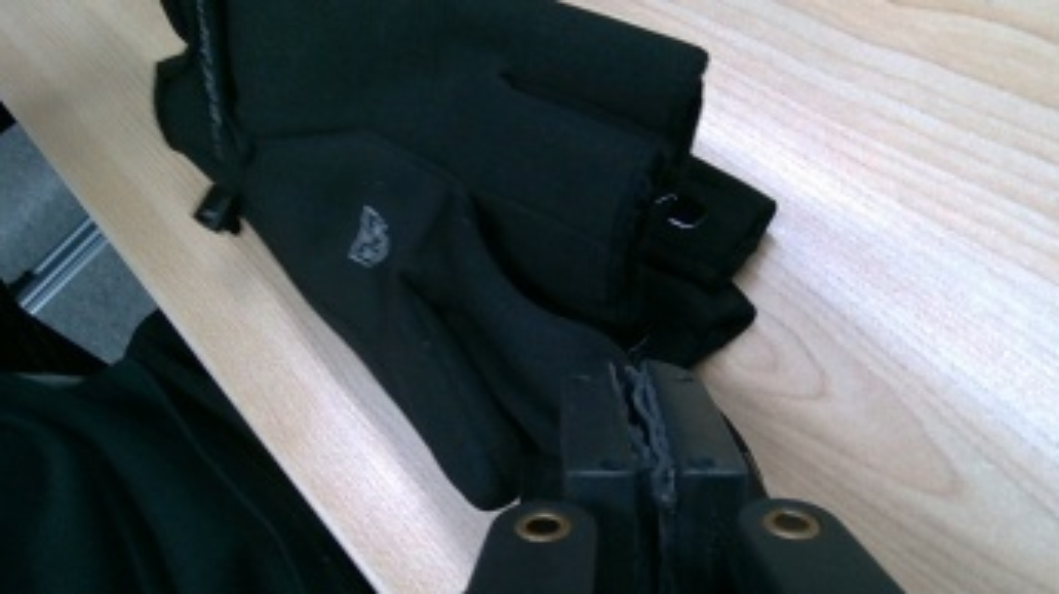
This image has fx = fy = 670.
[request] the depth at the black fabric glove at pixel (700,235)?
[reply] The camera sees the black fabric glove at pixel (700,235) at a depth of 17.9 cm.
